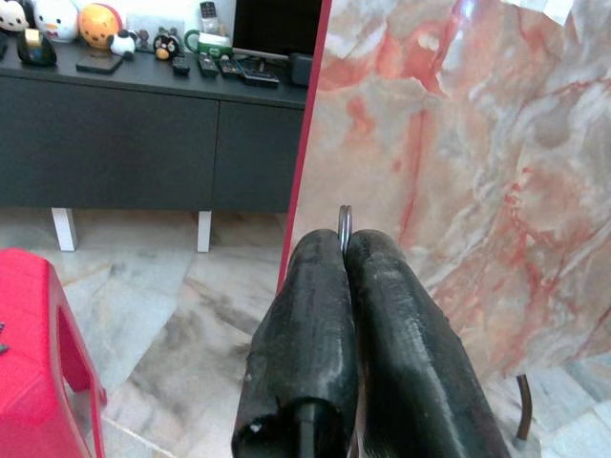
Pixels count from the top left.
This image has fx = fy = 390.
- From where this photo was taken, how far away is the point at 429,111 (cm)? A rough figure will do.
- 36 cm
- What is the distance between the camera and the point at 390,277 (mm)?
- 68 mm
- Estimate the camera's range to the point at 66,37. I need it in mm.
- 1043 mm
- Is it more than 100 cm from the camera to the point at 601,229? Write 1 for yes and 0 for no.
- 0
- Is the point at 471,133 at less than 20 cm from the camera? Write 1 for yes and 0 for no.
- 0
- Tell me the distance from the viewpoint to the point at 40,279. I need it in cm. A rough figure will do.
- 50 cm
